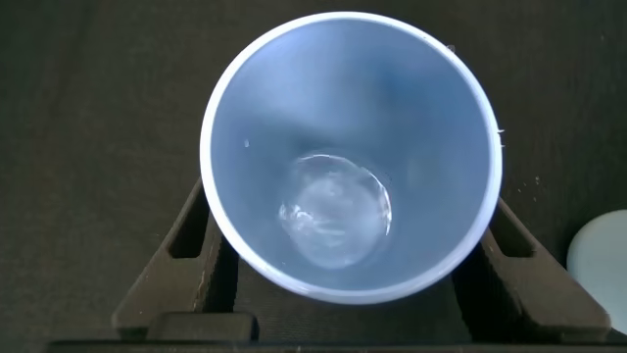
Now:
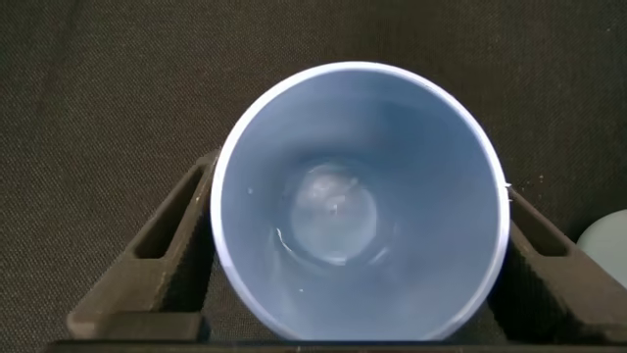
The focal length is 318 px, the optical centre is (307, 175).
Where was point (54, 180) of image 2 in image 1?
[66, 181]
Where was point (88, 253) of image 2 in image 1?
[99, 252]
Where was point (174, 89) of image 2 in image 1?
[182, 94]
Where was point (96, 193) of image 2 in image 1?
[106, 194]
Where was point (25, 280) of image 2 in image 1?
[38, 278]
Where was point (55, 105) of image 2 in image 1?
[67, 108]
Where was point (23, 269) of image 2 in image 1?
[35, 266]
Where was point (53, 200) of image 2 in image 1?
[65, 200]
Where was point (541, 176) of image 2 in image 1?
[537, 178]
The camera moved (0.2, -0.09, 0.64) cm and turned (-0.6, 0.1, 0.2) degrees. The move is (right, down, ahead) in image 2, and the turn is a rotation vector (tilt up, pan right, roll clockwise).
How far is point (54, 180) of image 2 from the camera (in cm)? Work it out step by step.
Same point in image 1: (66, 181)
Lens distortion: small
Without the rotation = (66, 181) rotated by (0.6, -0.1, -0.2) degrees = (65, 179)
Disparity in x = 65 - 54 = 11 px
Pixels from centre = 65 - 307 = -242 px
Depth = (focal length * move right - pixels from centre * move ahead) / disparity = (318 * 0.2 - (-242) * 0.64) / 11 = (63.6 - (-154.88)) / 11 = 218.48 / 11 = 19.9 cm
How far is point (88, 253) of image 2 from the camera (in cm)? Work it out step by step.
Same point in image 1: (99, 252)
Lens distortion: small
Without the rotation = (99, 252) rotated by (0.6, -0.1, -0.2) degrees = (99, 249)
Disparity in x = 99 - 88 = 11 px
Pixels from centre = 99 - 307 = -208 px
Depth = (focal length * move right - pixels from centre * move ahead) / disparity = (318 * 0.2 - (-208) * 0.64) / 11 = (63.6 - (-133.12)) / 11 = 196.72 / 11 = 17.9 cm
